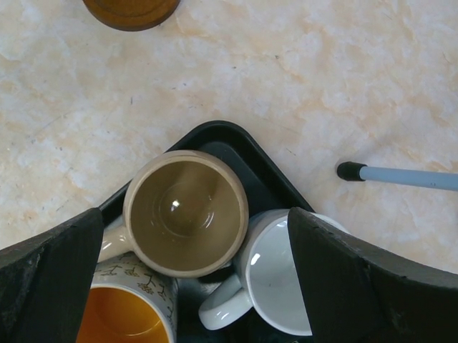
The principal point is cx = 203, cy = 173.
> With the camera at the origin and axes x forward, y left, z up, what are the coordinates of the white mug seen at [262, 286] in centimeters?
(23.1, -4.4, -8.4)
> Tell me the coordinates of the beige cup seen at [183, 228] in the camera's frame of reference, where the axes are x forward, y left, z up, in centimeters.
(29.7, 1.9, -5.2)
